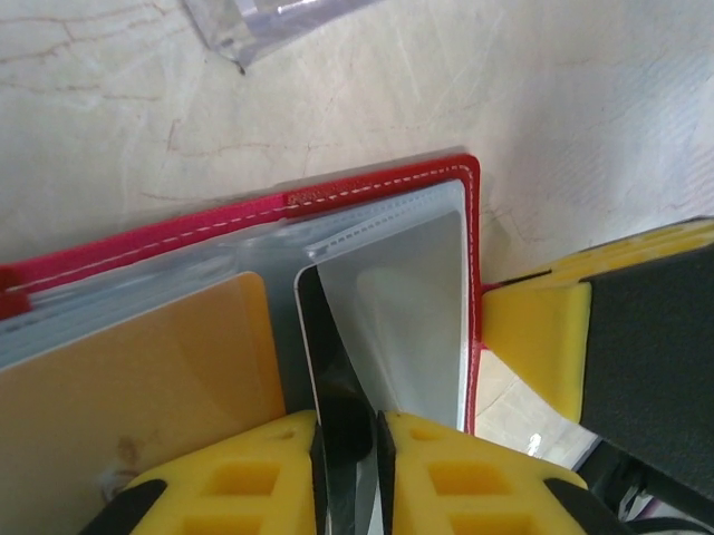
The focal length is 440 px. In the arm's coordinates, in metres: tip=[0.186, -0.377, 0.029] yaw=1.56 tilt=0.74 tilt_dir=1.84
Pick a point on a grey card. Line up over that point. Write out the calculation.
Grey card: pixel (335, 373)
Spot straight below the gripper: (352, 433)
Gap right in the image ≈ -0.003 m
Gap up in the image ≈ 0.015 m
Image right, in the arm's axes = (cos(yaw), sin(yaw)) = (cos(1.56), sin(1.56)) = (0.011, 1.000)
Image up, in the arm's axes = (-sin(yaw), cos(yaw)) = (-1.000, 0.011)
Move = gap right × image right + gap up × image up = -0.003 × (0.011, 1.000) + 0.015 × (-1.000, 0.011) = (-0.015, -0.003) m
Goal = tip + move = (0.186, -0.377) + (-0.015, -0.003) = (0.171, -0.380) m
Distance to move = √((-0.015)² + (-0.003)²) = 0.015 m
Lined up before the move (within 0.02 m)? 0.015 < 0.02, so yes
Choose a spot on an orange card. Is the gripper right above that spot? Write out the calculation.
Orange card: pixel (145, 380)
Spot straight below the gripper: (352, 433)
Gap right in the image ≈ -0.037 m
Gap up in the image ≈ 0.026 m
Image right, in the arm's axes = (cos(yaw), sin(yaw)) = (cos(1.56), sin(1.56)) = (0.011, 1.000)
Image up, in the arm's axes = (-sin(yaw), cos(yaw)) = (-1.000, 0.011)
Move = gap right × image right + gap up × image up = -0.037 × (0.011, 1.000) + 0.026 × (-1.000, 0.011) = (-0.026, -0.037) m
Goal = tip + move = (0.186, -0.377) + (-0.026, -0.037) = (0.160, -0.414) m
Distance to move = √((-0.026)² + (-0.037)²) = 0.045 m
Lined up (within 0.02 m)? 0.045 ≥ 0.02, so no
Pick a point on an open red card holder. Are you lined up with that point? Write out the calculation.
Open red card holder: pixel (335, 192)
Spot straight below the gripper: (352, 433)
Gap right in the image ≈ 0.004 m
Gap up in the image ≈ 0.050 m
Image right, in the arm's axes = (cos(yaw), sin(yaw)) = (cos(1.56), sin(1.56)) = (0.011, 1.000)
Image up, in the arm's axes = (-sin(yaw), cos(yaw)) = (-1.000, 0.011)
Move = gap right × image right + gap up × image up = 0.004 × (0.011, 1.000) + 0.050 × (-1.000, 0.011) = (-0.050, 0.005) m
Goal = tip + move = (0.186, -0.377) + (-0.050, 0.005) = (0.136, -0.372) m
Distance to move = √((-0.050)² + 0.005²) = 0.050 m
Lined up (within 0.02 m)? 0.050 ≥ 0.02, so no
